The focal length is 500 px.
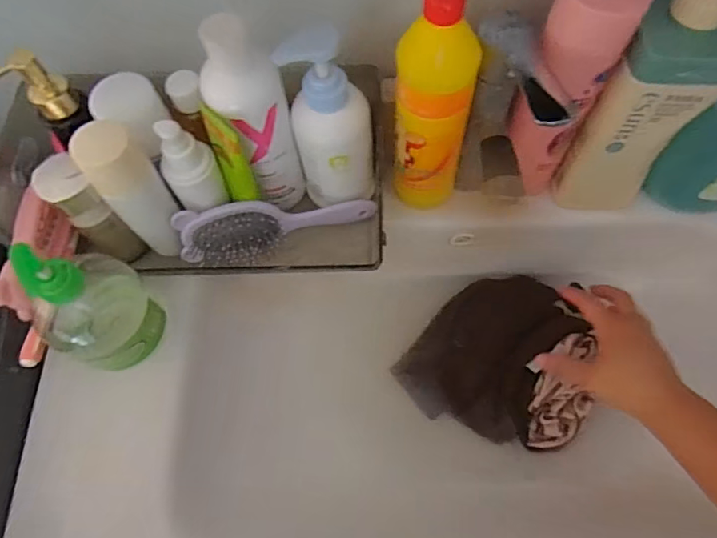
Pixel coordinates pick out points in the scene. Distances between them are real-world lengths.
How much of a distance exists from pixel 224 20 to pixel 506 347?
41.3 centimetres

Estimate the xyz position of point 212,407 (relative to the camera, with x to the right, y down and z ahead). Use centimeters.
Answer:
(-14.1, 13.4, 49.3)

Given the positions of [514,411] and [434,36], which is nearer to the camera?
[434,36]

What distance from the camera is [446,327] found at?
1.866 feet

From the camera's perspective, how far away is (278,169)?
449 millimetres

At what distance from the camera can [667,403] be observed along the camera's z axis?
15.00 inches

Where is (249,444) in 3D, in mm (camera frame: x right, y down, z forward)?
(-108, 173, 502)

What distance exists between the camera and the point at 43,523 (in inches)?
16.83

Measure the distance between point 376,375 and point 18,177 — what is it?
15.29 inches

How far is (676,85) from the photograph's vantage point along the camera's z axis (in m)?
0.347

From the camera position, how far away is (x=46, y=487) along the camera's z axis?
1.430ft

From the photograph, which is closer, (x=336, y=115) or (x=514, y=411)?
(x=336, y=115)

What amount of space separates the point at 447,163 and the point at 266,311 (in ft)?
0.785

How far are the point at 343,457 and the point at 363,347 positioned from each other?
11.3cm

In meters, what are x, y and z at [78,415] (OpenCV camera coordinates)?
(-0.254, 0.132, 0.463)

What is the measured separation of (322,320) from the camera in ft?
1.806

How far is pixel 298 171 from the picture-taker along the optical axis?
47.2 centimetres

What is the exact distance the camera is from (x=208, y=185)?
43.0 cm

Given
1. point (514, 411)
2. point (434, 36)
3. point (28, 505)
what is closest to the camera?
point (434, 36)

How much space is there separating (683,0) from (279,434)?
49.4 cm

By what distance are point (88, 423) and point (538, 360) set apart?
0.431 meters

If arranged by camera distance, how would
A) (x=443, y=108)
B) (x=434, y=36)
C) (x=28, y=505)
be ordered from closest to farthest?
(x=434, y=36) < (x=443, y=108) < (x=28, y=505)

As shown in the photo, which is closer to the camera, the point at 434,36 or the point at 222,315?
the point at 434,36
